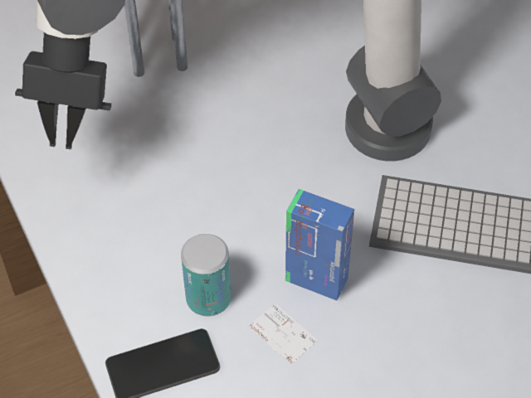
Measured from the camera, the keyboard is 177 centimetres away.
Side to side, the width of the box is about 9 centimetres.
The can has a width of 6 centimetres.
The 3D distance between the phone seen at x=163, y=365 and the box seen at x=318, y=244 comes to 27 centimetres.
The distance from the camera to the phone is 165 centimetres.
